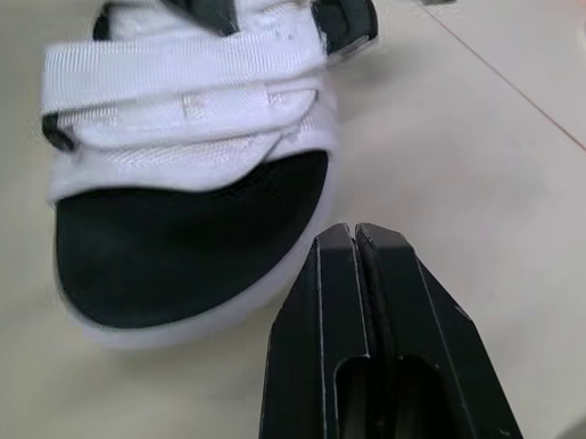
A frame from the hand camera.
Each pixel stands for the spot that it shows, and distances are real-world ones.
Between pixel (x=199, y=175) and pixel (x=74, y=221), how far is it? Answer in a sentence. -> The direct distance between pixel (x=74, y=221) and pixel (x=199, y=175) works out to 41 millimetres.
Find the distance between pixel (x=270, y=231) and the camera. Answer in a sentence. -> Pixel (x=270, y=231) has a depth from the camera of 141 millimetres.
how far pixel (x=132, y=200) from pixel (x=124, y=398)
Answer in a sentence. -> distance from pixel (x=132, y=200) to pixel (x=124, y=398) is roughly 61 millimetres
What's the distance to pixel (x=74, y=221) from the camera position? Answer in a sentence. -> In camera coordinates, pixel (x=74, y=221) has a depth of 138 millimetres.
